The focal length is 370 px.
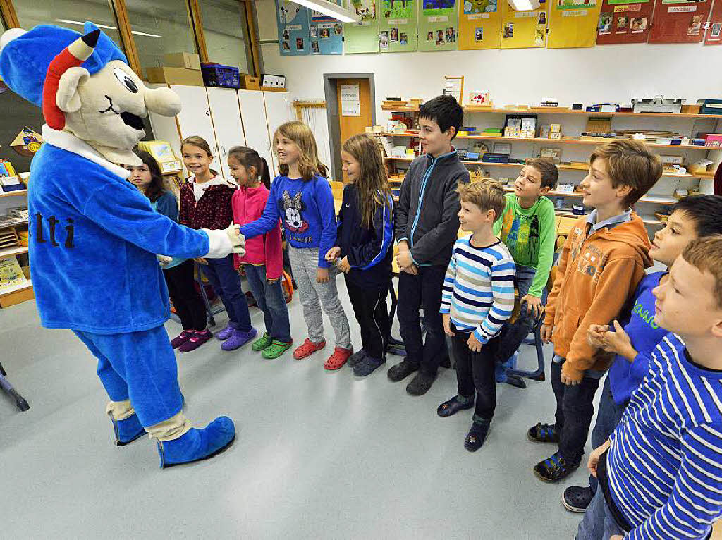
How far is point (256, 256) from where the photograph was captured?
7.54ft

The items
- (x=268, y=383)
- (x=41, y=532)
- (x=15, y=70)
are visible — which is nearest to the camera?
(x=15, y=70)

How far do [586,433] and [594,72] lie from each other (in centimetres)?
434

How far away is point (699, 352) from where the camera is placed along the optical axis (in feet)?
2.22

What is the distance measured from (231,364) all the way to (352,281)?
1019mm

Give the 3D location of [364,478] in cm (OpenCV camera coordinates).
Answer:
(2, 91, 161)

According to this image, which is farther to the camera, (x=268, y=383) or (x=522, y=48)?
(x=522, y=48)

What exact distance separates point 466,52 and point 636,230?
4.30 m

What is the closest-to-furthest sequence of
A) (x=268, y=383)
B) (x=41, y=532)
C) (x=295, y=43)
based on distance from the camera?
(x=41, y=532) → (x=268, y=383) → (x=295, y=43)

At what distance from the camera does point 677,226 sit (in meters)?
0.96

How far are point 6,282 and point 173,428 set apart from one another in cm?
310

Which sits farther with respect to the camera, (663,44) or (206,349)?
(663,44)

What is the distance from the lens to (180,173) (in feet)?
13.7

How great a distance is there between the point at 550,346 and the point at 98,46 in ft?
9.14

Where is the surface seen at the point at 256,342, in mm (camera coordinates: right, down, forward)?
(-728, 507, 2572)

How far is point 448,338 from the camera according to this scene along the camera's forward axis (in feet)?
7.94

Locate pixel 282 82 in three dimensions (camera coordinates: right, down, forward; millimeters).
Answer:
(-1162, -2767, 5473)

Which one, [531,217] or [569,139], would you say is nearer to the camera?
[531,217]

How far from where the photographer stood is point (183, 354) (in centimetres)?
256

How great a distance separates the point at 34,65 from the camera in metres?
1.11

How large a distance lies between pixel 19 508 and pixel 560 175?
5489mm

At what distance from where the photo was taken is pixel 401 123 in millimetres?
5016

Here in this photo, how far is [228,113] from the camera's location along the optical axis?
15.3 ft
